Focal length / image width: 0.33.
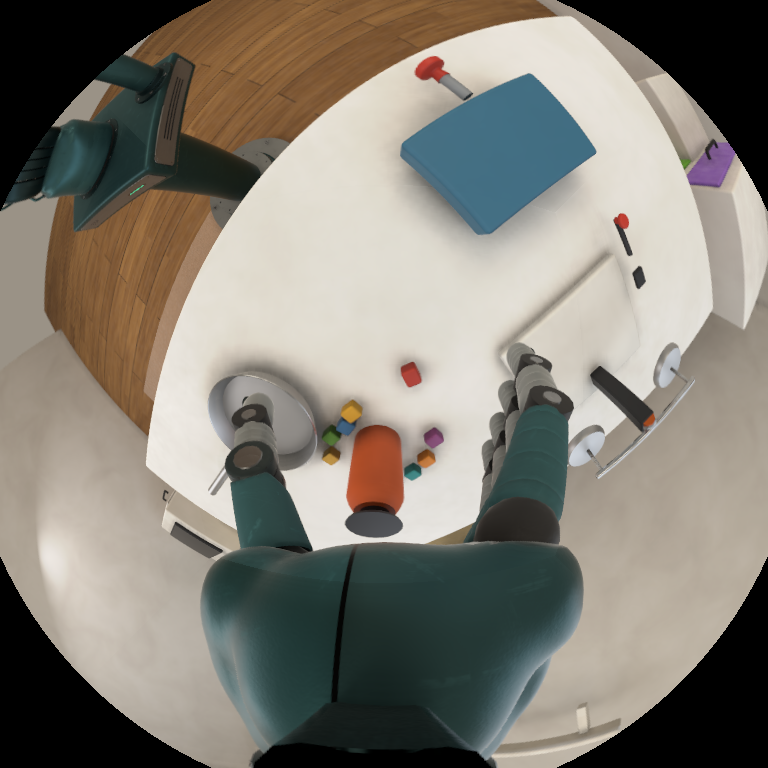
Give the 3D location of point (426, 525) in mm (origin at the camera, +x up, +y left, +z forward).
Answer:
(-361, -108, 573)

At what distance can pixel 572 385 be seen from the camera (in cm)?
34.1

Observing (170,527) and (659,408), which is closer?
(659,408)

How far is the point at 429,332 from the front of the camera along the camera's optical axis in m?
0.325

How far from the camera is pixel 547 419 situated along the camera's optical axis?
0.204 feet

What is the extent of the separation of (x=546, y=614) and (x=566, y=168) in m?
0.352

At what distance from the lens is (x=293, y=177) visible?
22.1cm

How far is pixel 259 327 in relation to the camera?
32.1 centimetres

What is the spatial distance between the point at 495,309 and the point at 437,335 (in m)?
0.088

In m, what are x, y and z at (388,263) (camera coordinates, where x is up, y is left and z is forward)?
(0.144, -0.005, 0.281)

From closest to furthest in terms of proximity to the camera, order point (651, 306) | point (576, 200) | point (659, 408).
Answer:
point (576, 200) < point (651, 306) < point (659, 408)

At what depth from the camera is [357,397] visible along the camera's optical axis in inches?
14.84

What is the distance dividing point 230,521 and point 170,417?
0.428 m

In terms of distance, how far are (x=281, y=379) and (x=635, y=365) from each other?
0.668 meters

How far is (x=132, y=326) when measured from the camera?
3.505 ft

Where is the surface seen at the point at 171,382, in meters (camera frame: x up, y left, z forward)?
(0.003, 0.410, 0.369)

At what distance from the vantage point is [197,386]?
1.222 ft

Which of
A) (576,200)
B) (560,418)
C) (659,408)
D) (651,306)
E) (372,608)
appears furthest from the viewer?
(659,408)

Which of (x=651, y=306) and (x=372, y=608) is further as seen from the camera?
(x=651, y=306)

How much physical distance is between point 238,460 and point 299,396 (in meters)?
0.279

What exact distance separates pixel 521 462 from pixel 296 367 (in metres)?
0.343

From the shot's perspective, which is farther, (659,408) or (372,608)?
(659,408)

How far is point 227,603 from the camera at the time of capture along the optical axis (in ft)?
0.089
